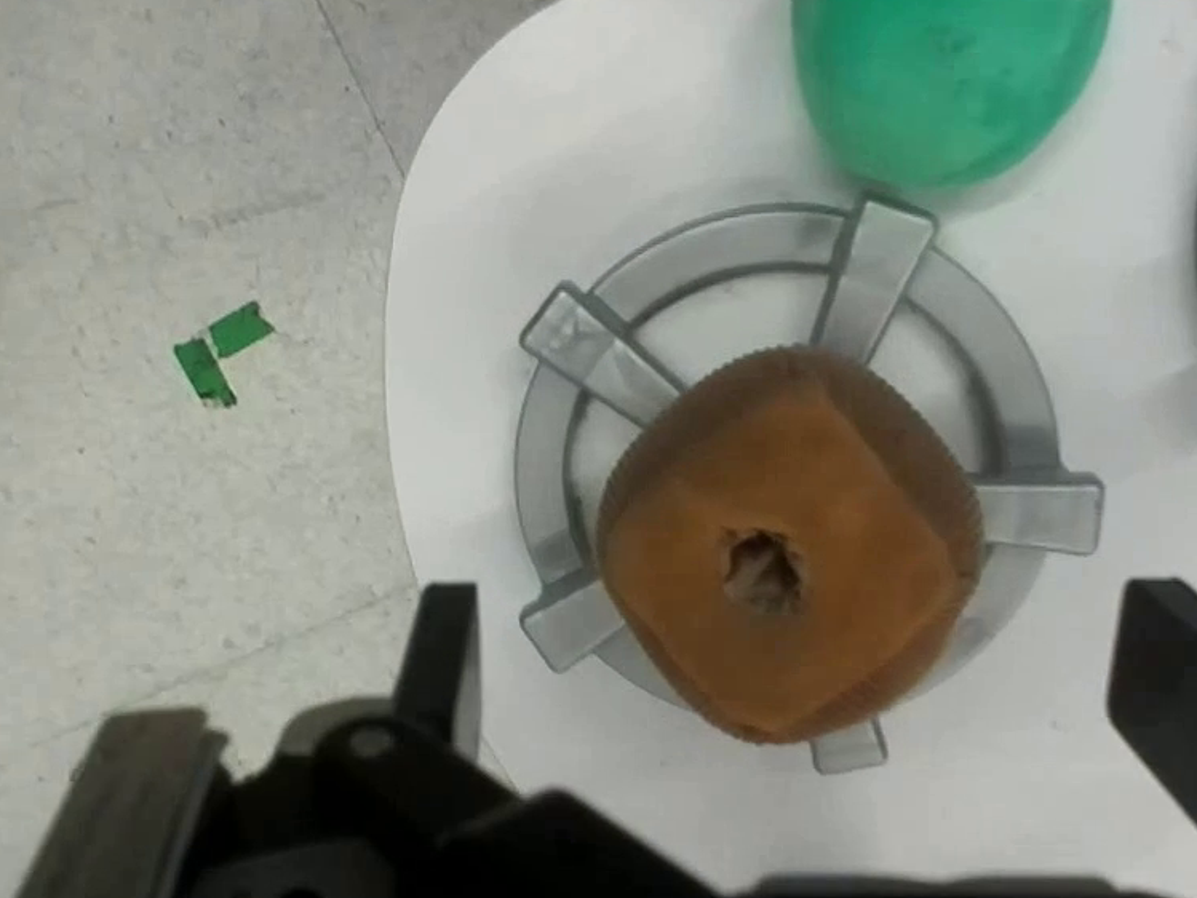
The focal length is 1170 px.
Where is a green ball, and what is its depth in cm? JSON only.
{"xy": [948, 10], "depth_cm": 20.8}
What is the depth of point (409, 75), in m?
0.728
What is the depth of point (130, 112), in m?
0.759
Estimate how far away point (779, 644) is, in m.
0.225
